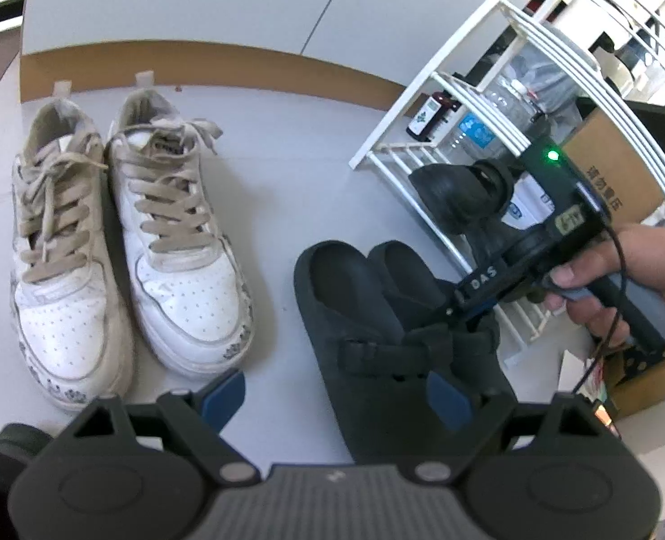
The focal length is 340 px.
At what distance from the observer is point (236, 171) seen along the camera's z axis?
0.42 meters

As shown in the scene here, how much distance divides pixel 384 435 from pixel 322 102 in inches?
25.08

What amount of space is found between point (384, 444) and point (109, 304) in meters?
0.25

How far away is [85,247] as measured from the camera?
0.652ft

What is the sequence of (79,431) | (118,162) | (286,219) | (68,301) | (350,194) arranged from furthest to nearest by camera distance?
(350,194), (286,219), (118,162), (68,301), (79,431)

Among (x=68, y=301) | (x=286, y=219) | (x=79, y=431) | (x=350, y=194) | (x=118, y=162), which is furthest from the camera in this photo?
(x=350, y=194)

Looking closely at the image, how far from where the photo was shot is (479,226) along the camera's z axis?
43.3cm

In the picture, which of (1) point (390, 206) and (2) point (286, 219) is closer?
(2) point (286, 219)

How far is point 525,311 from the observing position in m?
0.53

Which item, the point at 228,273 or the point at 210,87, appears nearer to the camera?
the point at 228,273

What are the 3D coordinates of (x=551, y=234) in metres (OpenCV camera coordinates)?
(0.155, -0.028, 0.198)

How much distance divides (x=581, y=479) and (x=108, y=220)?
378mm

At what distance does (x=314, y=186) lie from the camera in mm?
466

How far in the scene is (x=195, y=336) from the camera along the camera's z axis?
9.19 inches

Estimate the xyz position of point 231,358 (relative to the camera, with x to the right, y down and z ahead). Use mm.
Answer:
(-81, 70, 251)

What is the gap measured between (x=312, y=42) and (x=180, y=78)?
0.24 meters

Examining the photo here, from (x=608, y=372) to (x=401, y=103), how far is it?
2.519 ft

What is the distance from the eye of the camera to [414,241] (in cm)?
50.0

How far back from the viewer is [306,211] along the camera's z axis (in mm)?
428

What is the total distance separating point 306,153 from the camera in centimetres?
50.6

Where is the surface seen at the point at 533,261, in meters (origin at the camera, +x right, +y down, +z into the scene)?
(0.148, -0.009, 0.213)

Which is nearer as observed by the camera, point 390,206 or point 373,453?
point 373,453

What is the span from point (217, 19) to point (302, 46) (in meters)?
0.18
